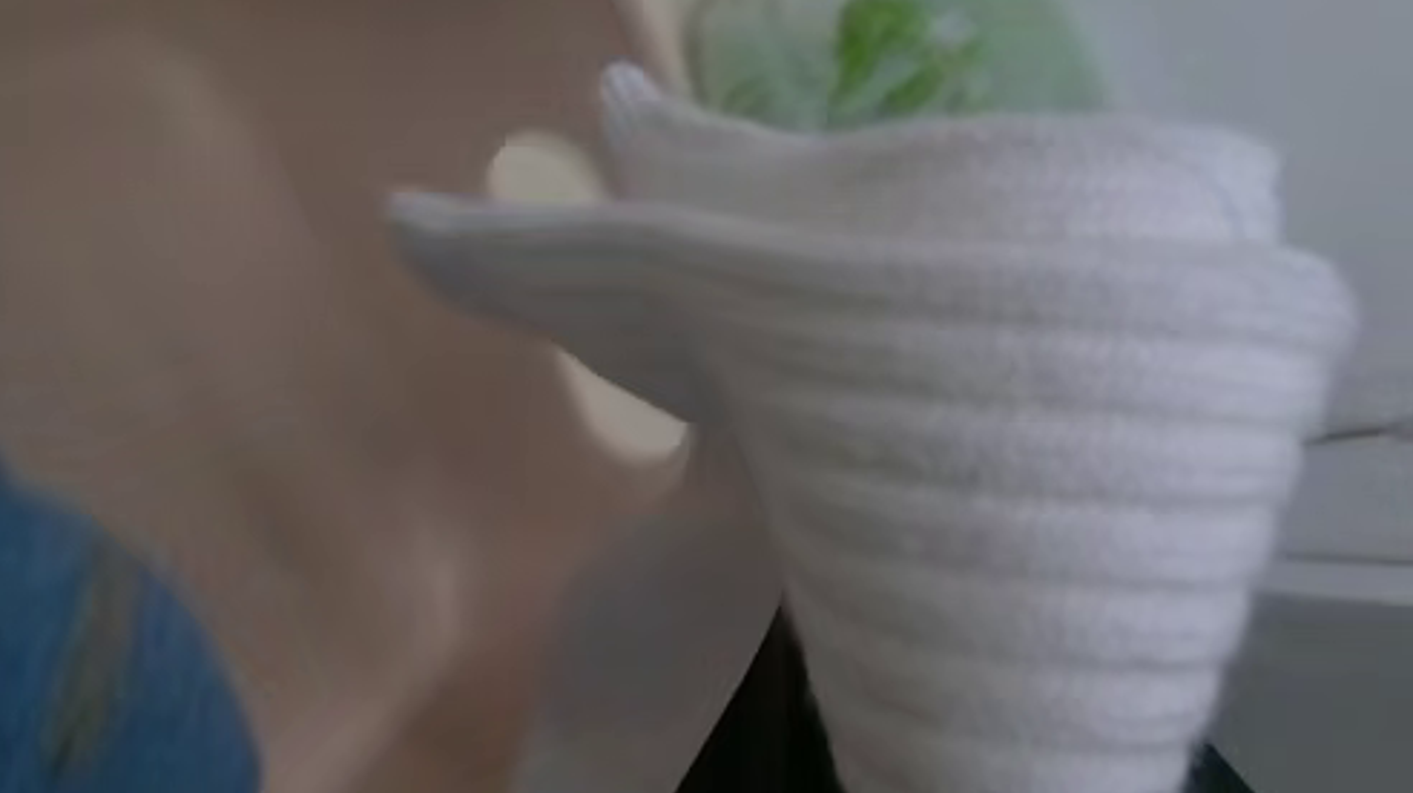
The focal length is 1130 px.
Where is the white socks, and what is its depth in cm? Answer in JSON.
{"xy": [972, 527], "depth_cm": 5.4}
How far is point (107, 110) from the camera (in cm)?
20.0
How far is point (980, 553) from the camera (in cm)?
5.5
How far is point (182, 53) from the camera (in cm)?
21.0
